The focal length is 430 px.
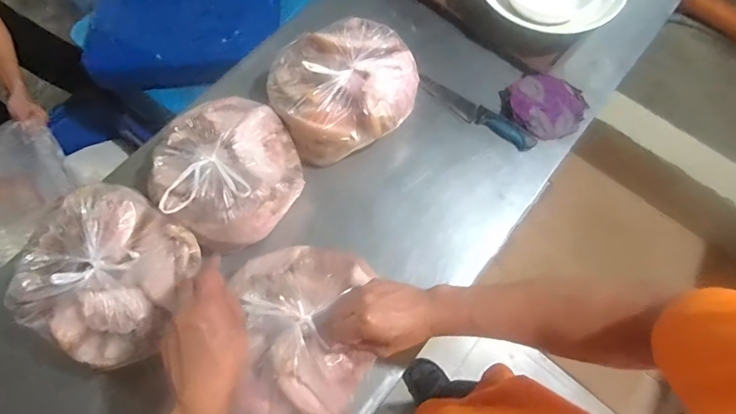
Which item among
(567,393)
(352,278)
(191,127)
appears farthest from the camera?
(567,393)

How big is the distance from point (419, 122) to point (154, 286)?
0.53m

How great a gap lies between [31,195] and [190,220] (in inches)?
27.77

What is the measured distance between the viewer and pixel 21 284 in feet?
1.84

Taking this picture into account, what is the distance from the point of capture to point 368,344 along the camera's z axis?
1.654 feet

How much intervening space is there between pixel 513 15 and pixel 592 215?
45.51 inches

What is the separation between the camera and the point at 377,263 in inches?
28.33

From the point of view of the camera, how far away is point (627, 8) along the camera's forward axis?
2.885 ft

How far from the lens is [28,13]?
214.8cm

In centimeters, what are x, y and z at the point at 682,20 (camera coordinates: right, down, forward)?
(152.3, -90.3, 203.2)

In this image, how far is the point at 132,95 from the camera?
1.07 m

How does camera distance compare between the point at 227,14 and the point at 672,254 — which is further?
the point at 672,254

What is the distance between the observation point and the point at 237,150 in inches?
25.57

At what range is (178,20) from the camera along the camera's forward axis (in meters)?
1.10

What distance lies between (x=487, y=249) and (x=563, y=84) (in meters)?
0.37

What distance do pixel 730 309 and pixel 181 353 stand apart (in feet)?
1.52

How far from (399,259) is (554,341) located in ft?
1.03

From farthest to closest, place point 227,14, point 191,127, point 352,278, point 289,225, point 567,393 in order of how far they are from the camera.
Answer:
point 567,393 > point 227,14 > point 289,225 > point 191,127 > point 352,278

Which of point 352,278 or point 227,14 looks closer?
point 352,278

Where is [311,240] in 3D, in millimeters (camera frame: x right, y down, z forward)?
(-92, 54, 717)

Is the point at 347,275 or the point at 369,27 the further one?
the point at 369,27

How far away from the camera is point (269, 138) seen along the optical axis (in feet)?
2.25

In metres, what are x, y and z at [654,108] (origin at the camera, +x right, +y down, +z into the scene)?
(1.532, -0.525, 2.272)
